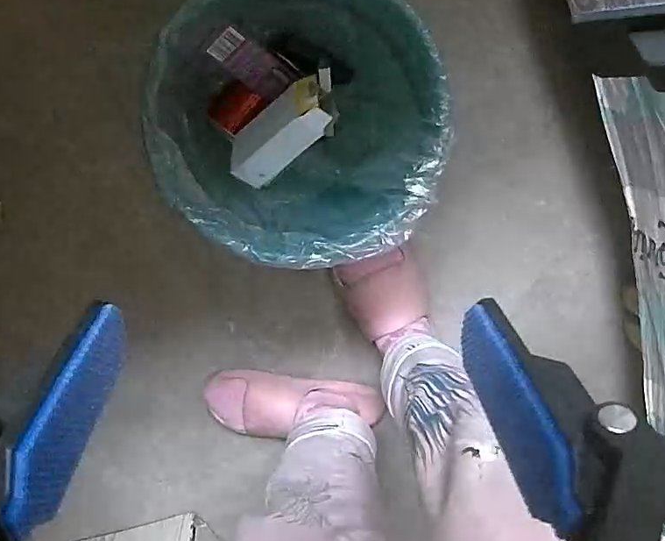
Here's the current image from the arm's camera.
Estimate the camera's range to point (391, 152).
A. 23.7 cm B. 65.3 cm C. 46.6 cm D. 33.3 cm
C.
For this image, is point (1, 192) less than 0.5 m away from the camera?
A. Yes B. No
B.
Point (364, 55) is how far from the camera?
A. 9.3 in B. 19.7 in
B.
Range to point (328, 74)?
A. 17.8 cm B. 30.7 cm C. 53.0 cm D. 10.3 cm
C.
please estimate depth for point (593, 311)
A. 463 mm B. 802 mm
B.
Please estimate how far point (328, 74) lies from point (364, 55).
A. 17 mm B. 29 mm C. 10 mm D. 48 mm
D.
